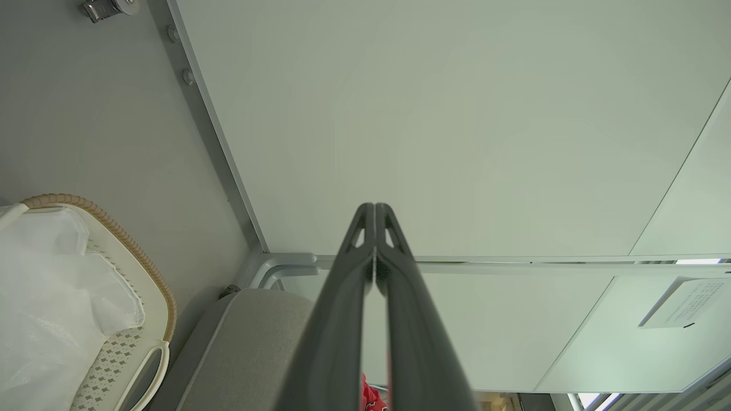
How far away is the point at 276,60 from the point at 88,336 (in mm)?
637

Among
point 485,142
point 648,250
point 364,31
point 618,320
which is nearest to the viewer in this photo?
point 364,31

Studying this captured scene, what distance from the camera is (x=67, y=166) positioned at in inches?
17.49

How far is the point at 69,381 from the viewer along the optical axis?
1.209 ft

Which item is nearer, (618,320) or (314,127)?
(314,127)

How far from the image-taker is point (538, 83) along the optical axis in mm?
610

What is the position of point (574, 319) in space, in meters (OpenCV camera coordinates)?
(0.824, 0.421, 1.082)

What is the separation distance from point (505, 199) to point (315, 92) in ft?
1.950

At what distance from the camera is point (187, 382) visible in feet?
1.899

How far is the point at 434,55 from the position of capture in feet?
1.976

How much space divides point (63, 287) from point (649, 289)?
5.144 ft

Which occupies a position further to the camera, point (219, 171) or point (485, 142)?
point (219, 171)

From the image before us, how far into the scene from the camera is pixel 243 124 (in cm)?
72.1

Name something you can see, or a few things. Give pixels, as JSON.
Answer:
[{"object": "clothing", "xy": [369, 399]}]

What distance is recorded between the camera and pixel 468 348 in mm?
1263

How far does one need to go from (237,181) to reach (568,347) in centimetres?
148.6

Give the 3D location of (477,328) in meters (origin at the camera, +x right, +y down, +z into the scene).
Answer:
(0.464, 0.480, 1.164)

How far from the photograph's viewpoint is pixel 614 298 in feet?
3.220
